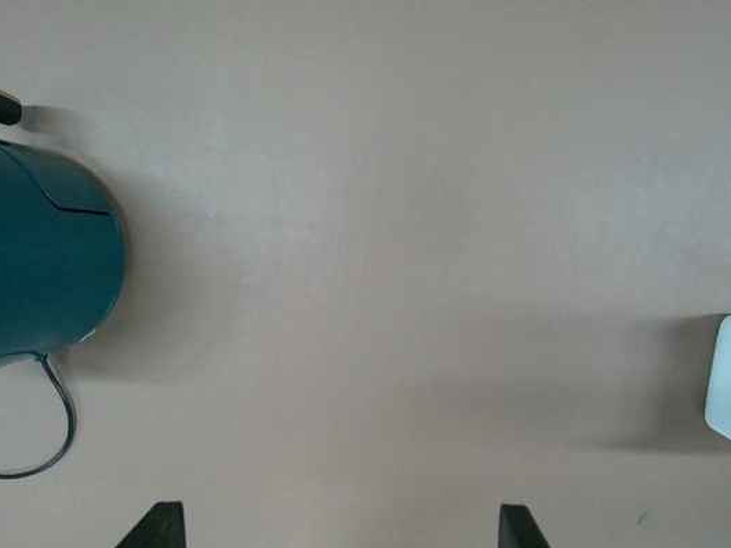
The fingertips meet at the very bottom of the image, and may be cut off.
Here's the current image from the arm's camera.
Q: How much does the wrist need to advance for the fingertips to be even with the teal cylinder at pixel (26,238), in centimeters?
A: About 28.8 centimeters.
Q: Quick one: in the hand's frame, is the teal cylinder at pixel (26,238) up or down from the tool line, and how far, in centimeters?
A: It's 12.0 centimeters up in the gripper's frame.
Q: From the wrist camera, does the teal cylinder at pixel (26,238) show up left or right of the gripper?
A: Looks like left.
